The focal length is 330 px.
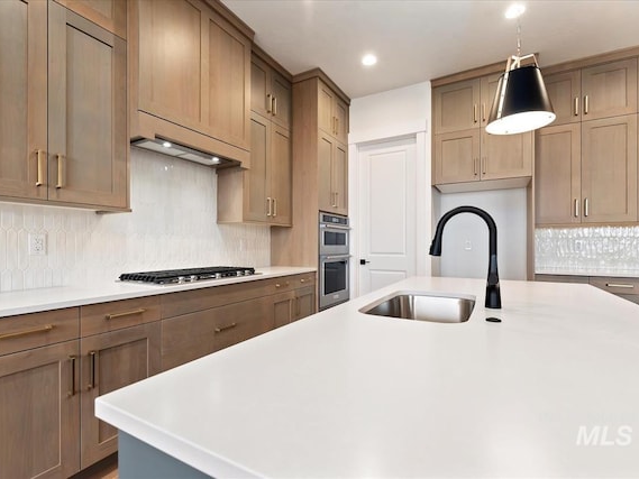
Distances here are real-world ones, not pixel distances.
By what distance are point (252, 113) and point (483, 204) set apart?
2.58m

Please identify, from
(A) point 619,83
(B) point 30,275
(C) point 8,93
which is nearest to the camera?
(C) point 8,93

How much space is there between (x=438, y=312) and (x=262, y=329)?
134 centimetres

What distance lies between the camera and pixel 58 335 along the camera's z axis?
132 centimetres

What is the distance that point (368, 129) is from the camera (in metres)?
3.79

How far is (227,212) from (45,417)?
1.77 m

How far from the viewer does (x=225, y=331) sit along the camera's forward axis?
214cm

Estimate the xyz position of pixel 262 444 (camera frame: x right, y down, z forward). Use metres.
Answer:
(-0.07, 0.24, 0.39)

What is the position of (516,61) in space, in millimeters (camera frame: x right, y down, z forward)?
(959, -871, 1633)

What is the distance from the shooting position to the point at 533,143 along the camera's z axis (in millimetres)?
3008

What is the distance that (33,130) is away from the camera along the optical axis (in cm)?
146

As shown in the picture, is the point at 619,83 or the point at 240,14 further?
the point at 619,83

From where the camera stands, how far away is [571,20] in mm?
2484

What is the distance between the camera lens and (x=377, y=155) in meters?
3.88

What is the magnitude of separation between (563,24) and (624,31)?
583 millimetres

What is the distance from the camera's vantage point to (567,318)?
1074 millimetres

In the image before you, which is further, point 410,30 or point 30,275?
point 410,30

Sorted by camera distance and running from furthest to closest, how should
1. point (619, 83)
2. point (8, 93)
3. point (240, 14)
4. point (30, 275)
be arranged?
1. point (619, 83)
2. point (240, 14)
3. point (30, 275)
4. point (8, 93)

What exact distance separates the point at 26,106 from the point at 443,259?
363cm

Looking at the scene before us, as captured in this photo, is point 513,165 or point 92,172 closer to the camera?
point 92,172

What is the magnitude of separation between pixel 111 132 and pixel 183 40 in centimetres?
80

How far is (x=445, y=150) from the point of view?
133 inches

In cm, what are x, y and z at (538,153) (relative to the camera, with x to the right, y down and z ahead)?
(211, -83, 322)
